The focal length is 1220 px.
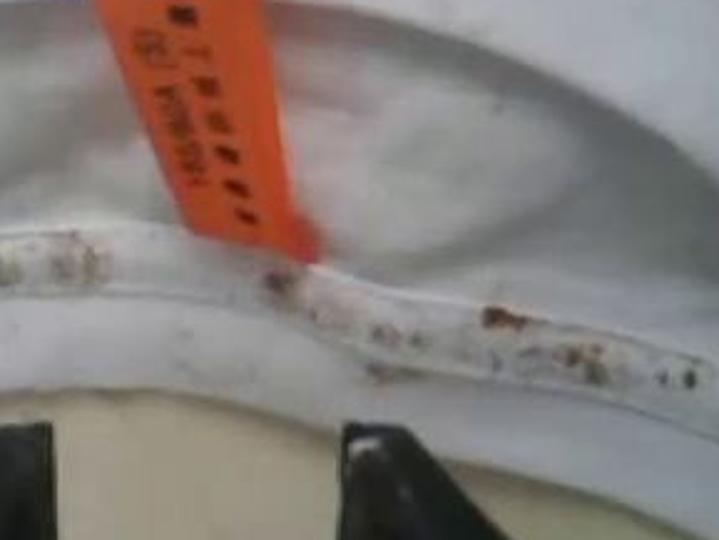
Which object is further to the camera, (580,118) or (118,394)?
(118,394)

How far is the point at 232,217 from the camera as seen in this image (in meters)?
0.140

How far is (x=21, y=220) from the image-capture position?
15.4 cm

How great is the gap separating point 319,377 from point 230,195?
0.110 feet

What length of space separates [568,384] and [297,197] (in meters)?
0.042

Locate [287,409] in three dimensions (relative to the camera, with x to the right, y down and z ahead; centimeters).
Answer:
(-1.0, 1.9, 16.5)

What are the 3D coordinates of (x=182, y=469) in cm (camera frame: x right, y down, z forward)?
(-2.5, 2.8, 17.4)

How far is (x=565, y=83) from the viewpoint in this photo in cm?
13.2

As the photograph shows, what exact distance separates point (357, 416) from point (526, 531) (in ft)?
0.096

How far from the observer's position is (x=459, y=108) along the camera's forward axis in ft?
0.445

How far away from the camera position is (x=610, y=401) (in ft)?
0.522

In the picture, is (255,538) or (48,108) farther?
(255,538)

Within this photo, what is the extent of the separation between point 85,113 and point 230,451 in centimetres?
5.5

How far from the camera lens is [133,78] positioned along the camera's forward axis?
125 mm

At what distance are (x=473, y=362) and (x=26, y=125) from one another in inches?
2.44

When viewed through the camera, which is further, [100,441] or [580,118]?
[100,441]

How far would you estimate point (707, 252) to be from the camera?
0.148 meters

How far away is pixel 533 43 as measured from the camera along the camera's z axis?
13.0cm

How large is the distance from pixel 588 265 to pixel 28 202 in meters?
0.069

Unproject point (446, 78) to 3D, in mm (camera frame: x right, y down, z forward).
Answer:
(9, -21, 134)

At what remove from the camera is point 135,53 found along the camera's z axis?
4.82 inches
